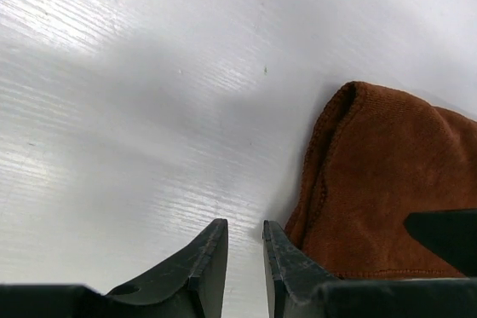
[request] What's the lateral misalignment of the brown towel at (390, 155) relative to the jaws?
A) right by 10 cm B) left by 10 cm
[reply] A) right by 10 cm
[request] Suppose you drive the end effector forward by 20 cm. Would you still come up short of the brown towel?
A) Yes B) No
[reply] B) No
